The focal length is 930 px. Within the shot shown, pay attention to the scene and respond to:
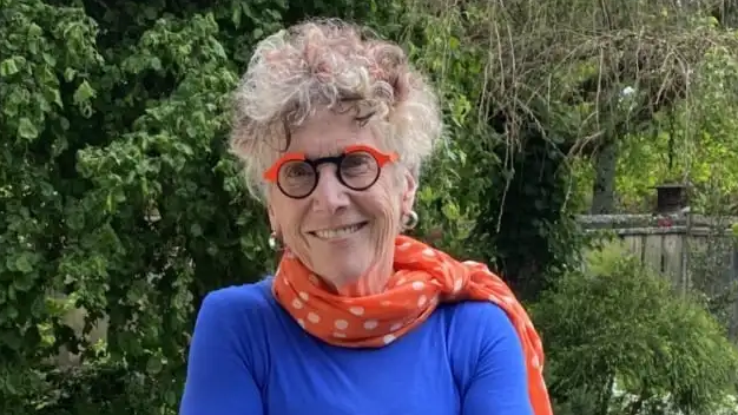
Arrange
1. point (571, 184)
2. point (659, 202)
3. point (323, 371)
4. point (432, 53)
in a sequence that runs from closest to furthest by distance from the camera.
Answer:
point (323, 371) → point (432, 53) → point (571, 184) → point (659, 202)

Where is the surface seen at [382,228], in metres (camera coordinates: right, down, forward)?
(0.02, 0.03, 1.34)

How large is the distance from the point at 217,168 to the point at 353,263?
2.05 m

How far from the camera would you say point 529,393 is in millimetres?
1404

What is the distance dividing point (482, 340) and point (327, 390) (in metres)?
0.24

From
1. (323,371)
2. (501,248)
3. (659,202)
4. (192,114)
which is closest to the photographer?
(323,371)

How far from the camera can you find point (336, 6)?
3903 millimetres

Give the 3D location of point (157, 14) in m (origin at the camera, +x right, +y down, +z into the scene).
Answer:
(-0.84, -0.76, 3.67)

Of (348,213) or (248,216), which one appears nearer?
(348,213)

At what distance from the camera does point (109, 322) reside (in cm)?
355

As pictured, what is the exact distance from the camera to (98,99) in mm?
3503

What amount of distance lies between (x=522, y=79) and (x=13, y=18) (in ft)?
7.19

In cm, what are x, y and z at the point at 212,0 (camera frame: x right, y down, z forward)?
(-64, -84, 379)

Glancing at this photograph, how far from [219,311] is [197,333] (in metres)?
0.05

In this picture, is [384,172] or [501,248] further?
[501,248]

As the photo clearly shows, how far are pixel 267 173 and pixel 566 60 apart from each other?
310 cm

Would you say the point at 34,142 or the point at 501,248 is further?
the point at 501,248

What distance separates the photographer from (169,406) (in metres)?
3.66

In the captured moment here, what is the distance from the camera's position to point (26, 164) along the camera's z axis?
10.9 ft

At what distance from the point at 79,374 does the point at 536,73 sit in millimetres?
2664

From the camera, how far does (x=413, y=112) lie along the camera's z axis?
137cm

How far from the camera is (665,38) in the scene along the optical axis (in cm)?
403

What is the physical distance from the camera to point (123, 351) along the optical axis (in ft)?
11.5
